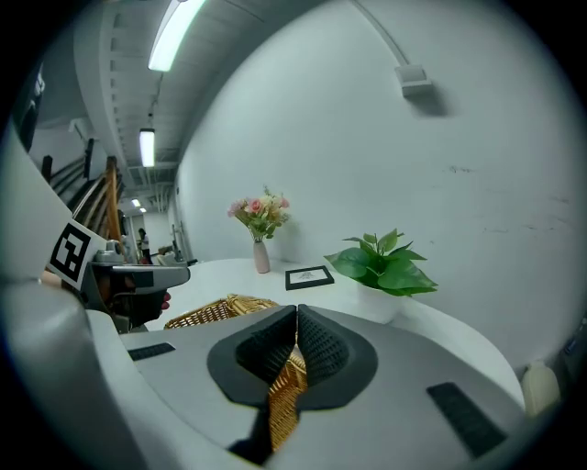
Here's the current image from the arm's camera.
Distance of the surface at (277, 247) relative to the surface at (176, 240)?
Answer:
432.0 cm
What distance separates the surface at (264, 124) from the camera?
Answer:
57.9 cm
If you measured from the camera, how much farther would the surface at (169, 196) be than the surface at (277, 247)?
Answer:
272.7 cm
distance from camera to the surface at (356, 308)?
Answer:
30.0 cm
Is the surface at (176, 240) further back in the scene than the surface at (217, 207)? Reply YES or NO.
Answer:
YES
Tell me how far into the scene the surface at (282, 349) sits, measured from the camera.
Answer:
8.2 cm
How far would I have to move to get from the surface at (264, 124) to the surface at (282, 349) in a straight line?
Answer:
82.5 cm
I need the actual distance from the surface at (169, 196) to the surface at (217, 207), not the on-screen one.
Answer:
420.2 cm
